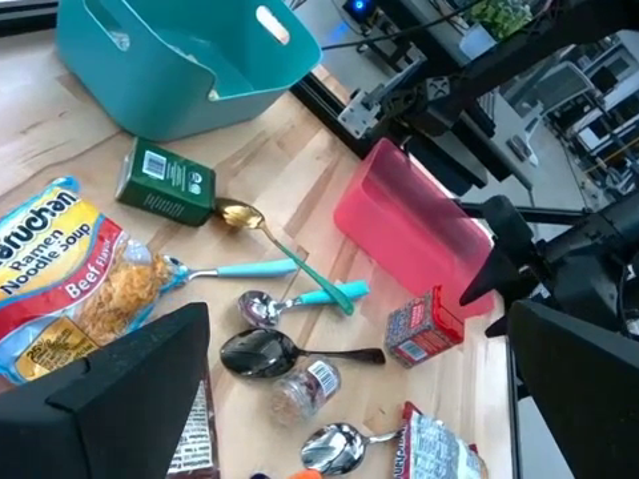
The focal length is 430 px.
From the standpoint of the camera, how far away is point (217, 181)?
18.80 inches

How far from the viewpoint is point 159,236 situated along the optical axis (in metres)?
0.388

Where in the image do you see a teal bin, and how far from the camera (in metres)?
[180, 60], 0.353 metres

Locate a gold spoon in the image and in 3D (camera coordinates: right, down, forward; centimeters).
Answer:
(241,217), at (-8.0, -2.2, 44.3)

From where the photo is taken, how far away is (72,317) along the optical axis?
0.269m

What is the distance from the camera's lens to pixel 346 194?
579mm

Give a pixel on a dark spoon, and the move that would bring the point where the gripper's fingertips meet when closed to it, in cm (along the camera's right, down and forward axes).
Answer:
(272, 353), offset (-5.2, 8.0, 27.0)

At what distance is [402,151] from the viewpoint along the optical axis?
71.0cm

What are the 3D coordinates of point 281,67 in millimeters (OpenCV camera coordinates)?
(-52, -235, 588)

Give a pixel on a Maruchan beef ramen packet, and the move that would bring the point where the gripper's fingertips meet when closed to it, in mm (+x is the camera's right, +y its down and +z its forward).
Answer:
(19,272), offset (-194, 0, 152)

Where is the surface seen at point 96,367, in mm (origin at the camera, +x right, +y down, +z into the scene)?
(-37, 21, 71)

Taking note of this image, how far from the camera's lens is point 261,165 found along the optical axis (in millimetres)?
544

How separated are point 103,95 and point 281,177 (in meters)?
0.222

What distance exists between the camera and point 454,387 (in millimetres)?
543

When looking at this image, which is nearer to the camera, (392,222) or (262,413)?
(262,413)

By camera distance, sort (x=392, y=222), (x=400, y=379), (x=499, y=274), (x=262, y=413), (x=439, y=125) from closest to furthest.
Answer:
(x=262, y=413) → (x=499, y=274) → (x=400, y=379) → (x=392, y=222) → (x=439, y=125)

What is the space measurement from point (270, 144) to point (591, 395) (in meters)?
0.542

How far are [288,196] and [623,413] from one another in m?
0.489

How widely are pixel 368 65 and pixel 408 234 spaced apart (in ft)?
10.689

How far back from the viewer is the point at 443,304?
1.569 ft

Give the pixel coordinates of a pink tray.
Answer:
(405,228)

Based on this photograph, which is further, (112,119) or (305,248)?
(305,248)

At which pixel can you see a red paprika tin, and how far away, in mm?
(426, 326), 470 mm
